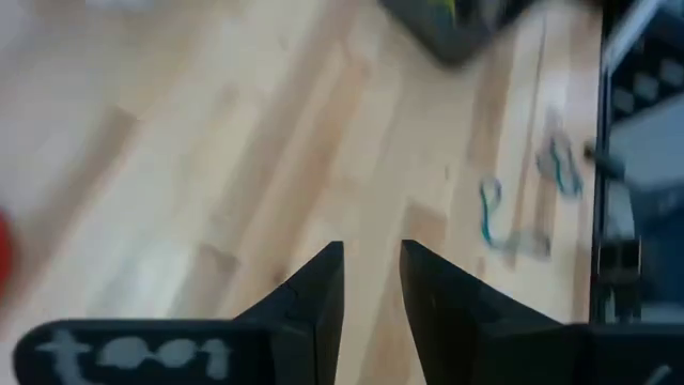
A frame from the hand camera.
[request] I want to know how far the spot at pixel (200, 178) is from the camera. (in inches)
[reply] Estimated at 12.4 in.
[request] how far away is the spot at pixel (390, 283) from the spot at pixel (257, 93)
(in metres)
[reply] About 0.233 m apart.
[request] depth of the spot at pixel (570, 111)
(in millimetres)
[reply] The depth is 471 mm.
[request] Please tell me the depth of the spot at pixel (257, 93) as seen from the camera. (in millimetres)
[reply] It's about 356 mm away.
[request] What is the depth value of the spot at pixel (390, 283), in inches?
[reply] Roughly 13.0 in.
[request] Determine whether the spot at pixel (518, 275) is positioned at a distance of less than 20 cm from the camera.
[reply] no
